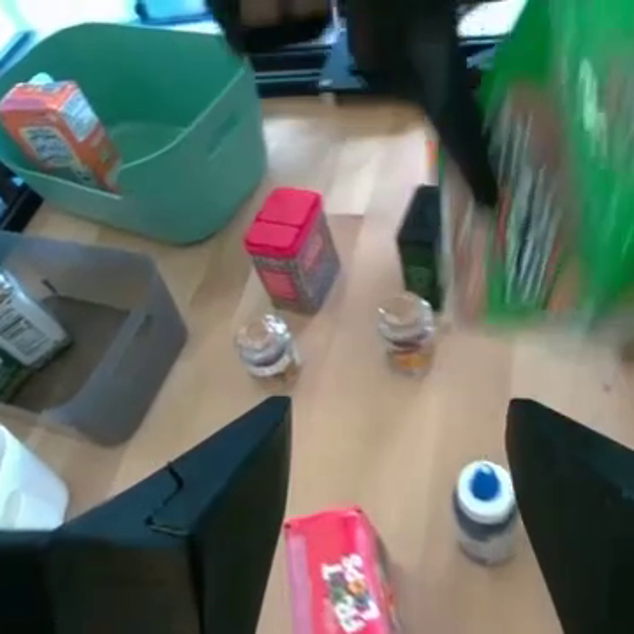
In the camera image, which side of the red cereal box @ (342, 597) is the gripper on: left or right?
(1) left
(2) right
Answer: (2)
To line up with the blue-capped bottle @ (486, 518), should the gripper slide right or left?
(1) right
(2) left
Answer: (1)
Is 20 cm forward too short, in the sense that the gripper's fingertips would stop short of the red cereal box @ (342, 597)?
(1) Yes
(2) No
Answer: (2)
